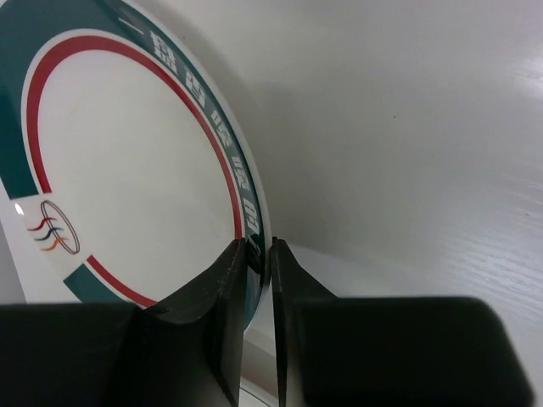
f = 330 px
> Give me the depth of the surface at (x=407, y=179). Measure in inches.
About 4.4 inches.
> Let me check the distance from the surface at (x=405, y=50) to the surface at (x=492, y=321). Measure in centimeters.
About 8.9 centimeters.
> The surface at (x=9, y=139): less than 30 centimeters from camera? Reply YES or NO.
YES.
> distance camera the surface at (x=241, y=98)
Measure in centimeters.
About 12.8 centimeters.
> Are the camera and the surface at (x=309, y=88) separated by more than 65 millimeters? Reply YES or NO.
YES.
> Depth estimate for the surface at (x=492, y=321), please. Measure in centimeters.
About 3.2 centimeters.
